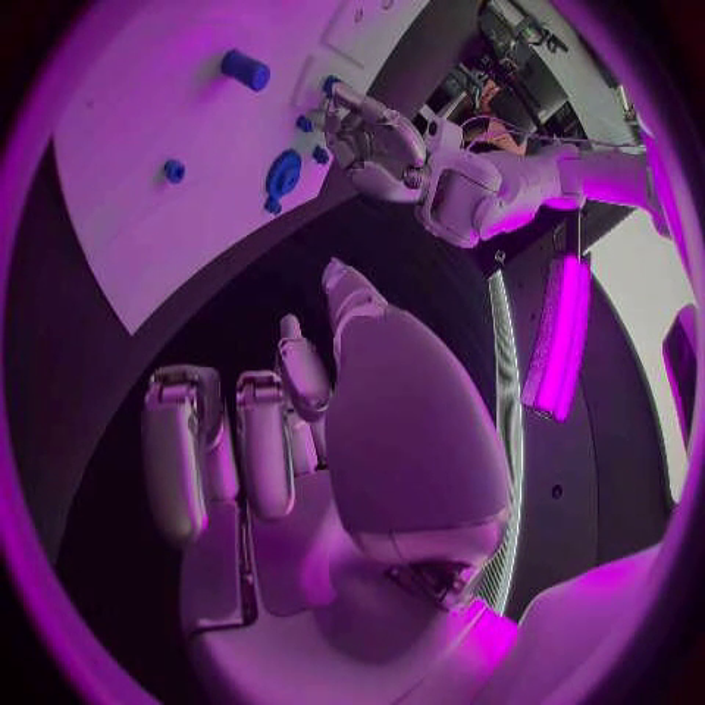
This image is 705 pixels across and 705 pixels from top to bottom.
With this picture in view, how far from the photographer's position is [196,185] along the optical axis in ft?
0.407

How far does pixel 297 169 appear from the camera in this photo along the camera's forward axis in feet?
0.748

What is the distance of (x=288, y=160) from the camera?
0.206m

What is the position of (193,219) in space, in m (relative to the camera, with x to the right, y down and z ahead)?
(-0.156, -0.109, 0.148)

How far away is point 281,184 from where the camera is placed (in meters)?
0.224

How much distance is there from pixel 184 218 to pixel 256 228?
0.478ft

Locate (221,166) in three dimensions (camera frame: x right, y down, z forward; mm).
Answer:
(-121, -144, 136)

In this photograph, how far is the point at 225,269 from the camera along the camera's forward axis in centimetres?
28.5

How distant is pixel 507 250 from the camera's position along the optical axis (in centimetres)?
186.5

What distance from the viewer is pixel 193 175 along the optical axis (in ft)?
0.373

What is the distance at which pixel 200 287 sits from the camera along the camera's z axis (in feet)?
0.815

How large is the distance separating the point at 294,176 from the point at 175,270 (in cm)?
18.4

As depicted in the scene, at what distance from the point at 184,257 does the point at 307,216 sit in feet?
1.098

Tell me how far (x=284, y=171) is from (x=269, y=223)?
0.115 m

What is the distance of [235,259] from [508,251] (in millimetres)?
2865

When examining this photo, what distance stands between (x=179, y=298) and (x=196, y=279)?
0.033 metres

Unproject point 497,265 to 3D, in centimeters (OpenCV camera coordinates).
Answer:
(193.1, -90.3, 201.5)

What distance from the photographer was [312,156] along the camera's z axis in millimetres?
258
